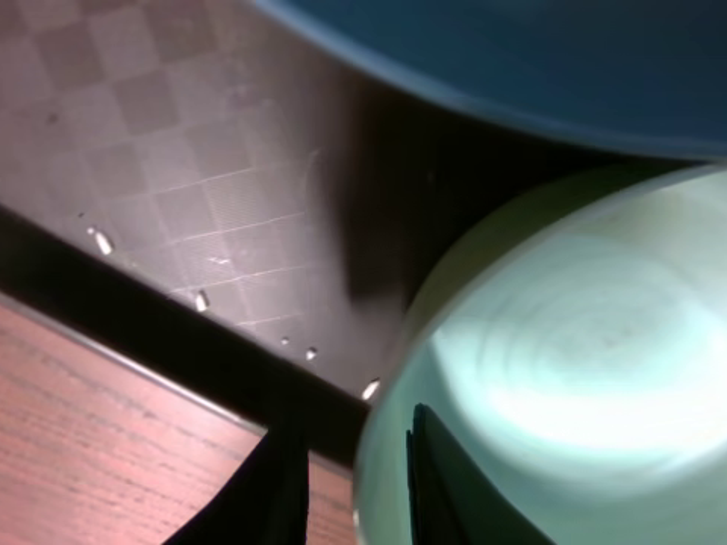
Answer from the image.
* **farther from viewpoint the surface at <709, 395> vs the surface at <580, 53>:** the surface at <709, 395>
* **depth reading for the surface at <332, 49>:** 10.0 centimetres
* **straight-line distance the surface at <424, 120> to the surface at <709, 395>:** 9.4 centimetres
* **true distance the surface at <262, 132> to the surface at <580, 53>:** 6.5 centimetres
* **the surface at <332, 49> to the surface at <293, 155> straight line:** 2.3 centimetres
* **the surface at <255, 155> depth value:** 10.9 centimetres
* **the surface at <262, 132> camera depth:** 10.7 centimetres
